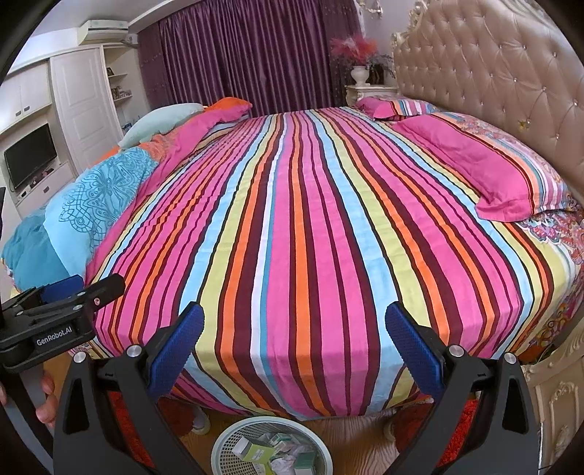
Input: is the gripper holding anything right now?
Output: no, its jaws are open with nothing between them.
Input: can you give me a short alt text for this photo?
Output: an open black and blue gripper in front of a bed with a colorful striped cover in a bedroom.
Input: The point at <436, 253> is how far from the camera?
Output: 29cm.
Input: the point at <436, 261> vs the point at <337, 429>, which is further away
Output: The point at <337, 429>.
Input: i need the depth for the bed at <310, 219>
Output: 40cm.
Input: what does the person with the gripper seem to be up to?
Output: they seem to be tidying or making up a bedroom, though the exact task isn't clear.
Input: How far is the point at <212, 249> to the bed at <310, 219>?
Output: 18cm.
